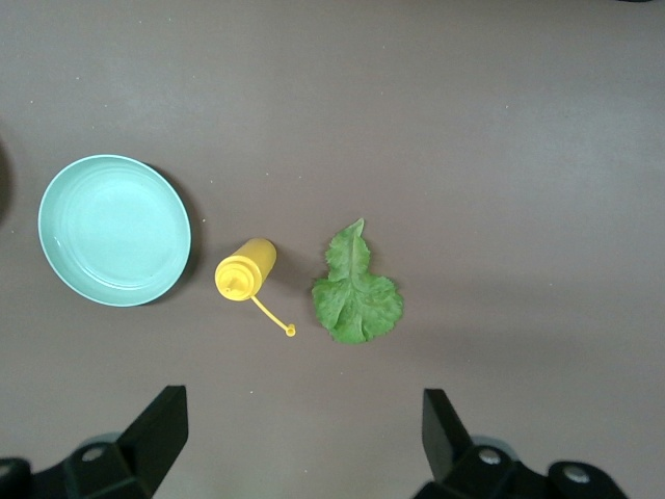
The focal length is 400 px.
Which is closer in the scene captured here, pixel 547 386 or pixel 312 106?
pixel 312 106

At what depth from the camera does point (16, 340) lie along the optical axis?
22.61 inches

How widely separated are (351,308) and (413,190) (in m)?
0.18

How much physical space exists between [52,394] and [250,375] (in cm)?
29.9

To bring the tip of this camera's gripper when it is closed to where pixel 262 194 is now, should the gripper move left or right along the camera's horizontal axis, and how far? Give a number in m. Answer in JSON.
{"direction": "left", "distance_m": 0.085}

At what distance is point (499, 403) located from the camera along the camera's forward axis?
58.2 centimetres

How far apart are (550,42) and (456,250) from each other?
0.28 m

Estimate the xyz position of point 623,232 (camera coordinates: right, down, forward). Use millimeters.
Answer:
(387, -25, 534)

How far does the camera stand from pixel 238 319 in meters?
0.56

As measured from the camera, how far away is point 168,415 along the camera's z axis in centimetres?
13.4

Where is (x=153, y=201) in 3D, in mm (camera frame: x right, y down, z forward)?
(-240, -66, 527)

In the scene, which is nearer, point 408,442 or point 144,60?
point 144,60

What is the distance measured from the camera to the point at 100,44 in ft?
1.64

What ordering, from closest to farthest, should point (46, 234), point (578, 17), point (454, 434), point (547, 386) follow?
point (454, 434) < point (578, 17) < point (46, 234) < point (547, 386)

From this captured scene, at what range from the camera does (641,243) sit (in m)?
0.54

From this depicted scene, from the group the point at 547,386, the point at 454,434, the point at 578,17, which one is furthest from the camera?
the point at 547,386

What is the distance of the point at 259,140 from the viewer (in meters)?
0.52

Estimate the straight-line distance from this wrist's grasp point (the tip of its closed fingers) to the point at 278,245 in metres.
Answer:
0.39

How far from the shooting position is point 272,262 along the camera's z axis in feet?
1.69

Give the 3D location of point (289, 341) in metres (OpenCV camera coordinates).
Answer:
(-0.065, 0.128, 0.569)

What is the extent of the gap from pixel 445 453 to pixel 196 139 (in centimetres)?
49.7

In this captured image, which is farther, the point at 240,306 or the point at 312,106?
the point at 240,306

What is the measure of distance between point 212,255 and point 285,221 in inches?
4.34

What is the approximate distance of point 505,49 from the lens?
19.45 inches

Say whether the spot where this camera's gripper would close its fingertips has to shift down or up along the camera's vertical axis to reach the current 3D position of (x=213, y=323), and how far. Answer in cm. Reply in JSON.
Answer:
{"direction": "down", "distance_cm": 4.2}

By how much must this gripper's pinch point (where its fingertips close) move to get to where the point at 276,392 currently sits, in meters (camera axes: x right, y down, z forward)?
(-0.074, 0.146, 0.420)

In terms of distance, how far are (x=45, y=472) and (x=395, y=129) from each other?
486 millimetres
